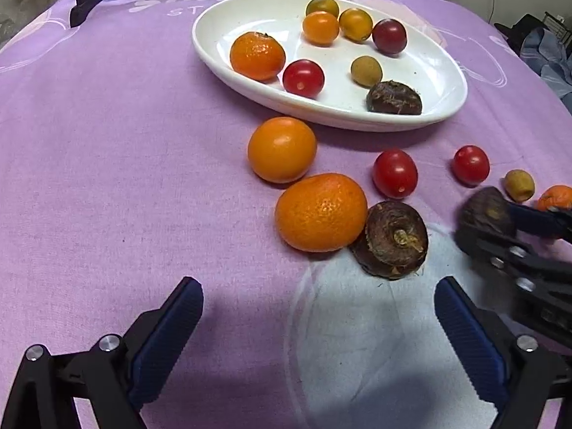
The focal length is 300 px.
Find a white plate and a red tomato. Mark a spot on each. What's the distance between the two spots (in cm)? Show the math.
White plate: pixel (424, 65), depth: about 29.4 cm
Red tomato: pixel (394, 174), depth: about 17.2 cm
Offset across the image: about 15.1 cm
Depth offset = 29.4 - 17.2 = 12.2 cm
Distance = sqrt(offset across the image^2 + depth offset^2) = sqrt(15.1^2 + 12.2^2) = 19.4 cm
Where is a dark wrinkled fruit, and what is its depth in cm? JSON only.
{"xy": [391, 247], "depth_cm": 14.6}
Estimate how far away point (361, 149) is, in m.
0.207
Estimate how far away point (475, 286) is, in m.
0.162
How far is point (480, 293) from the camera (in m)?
0.160
